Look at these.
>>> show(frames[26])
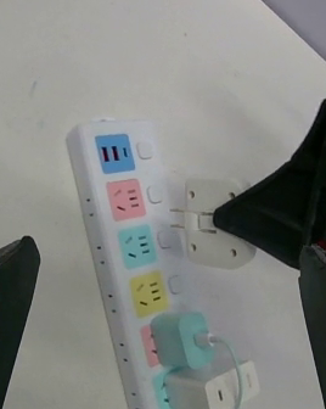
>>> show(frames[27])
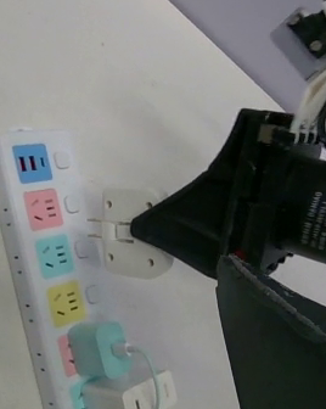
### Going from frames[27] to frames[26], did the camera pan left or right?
left

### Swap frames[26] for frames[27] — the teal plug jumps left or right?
left

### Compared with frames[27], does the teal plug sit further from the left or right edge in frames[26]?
left

